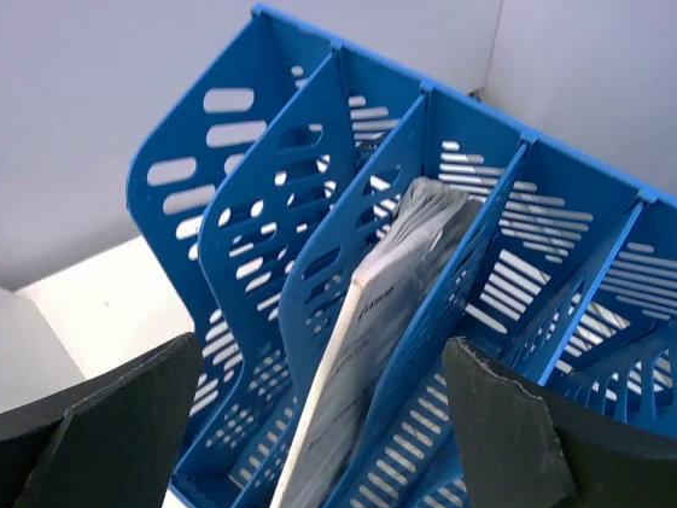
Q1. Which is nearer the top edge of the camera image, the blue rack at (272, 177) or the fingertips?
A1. The blue rack at (272, 177)

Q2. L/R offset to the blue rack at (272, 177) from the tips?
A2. Left: 30 mm

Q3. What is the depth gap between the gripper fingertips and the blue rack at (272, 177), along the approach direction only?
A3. 121 mm

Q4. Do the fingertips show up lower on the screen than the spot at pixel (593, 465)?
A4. No

